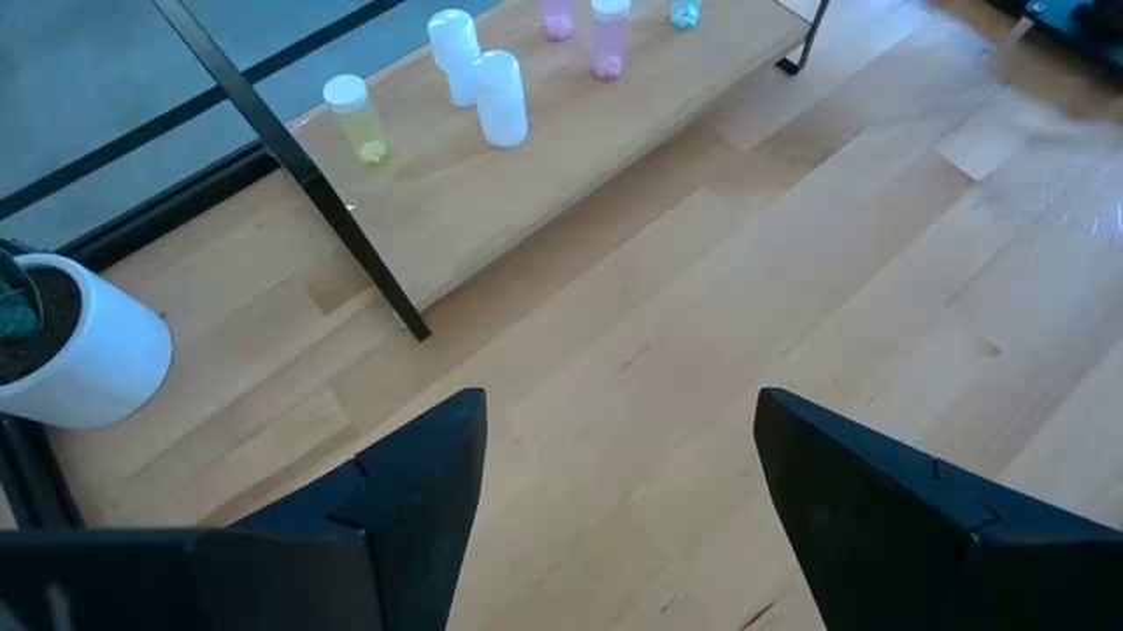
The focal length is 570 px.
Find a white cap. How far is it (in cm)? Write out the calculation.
Position in the image: (344, 90)
Opposite edges: (323, 92), (367, 92)
Apparent span = 367 - 323 = 44 px
Physical span: about 2.7 cm
Depth = focal length * physical span / apparent span = 570 * 2.7 / 44 = 35.0 cm
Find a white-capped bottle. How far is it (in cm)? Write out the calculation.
Position in the image: (500, 99)
Opposite edges: (494, 52), (506, 145)
Apparent span = sqrt((506 - 494)^2 + (145 - 52)^2) = 94 px
Physical span: about 6.3 cm
Depth = focal length * physical span / apparent span = 570 * 6.3 / 94 = 38.2 cm
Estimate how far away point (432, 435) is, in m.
0.083
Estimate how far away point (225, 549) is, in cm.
4.0
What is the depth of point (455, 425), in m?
0.088
